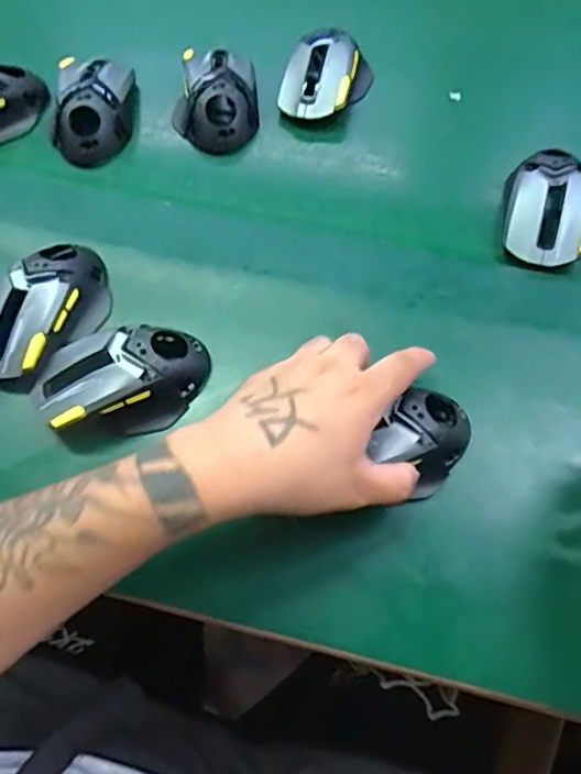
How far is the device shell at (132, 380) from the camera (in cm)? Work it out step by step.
Edges: (41, 373), (204, 387)
Physical size ≈ 11.3 cm
Apparent size = √((204 − 41)² + (387 − 373)²) = 164 px
Focal length ≈ 620 px
Depth = focal length × physical size / apparent size = 620 × 11.3 / 164 = 42.7 cm
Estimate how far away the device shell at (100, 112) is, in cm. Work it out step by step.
Edges: (95, 58), (95, 168)
Physical size ≈ 9.6 cm
Apparent size = 168 − 58 = 110 px
Depth = focal length × physical size / apparent size = 620 × 9.6 / 110 = 54.1 cm
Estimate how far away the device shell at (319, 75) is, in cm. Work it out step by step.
Edges: (282, 78), (373, 78)
Physical size ≈ 8.1 cm
Apparent size = 373 − 282 = 91 px
Depth = focal length × physical size / apparent size = 620 × 8.1 / 91 = 55.2 cm
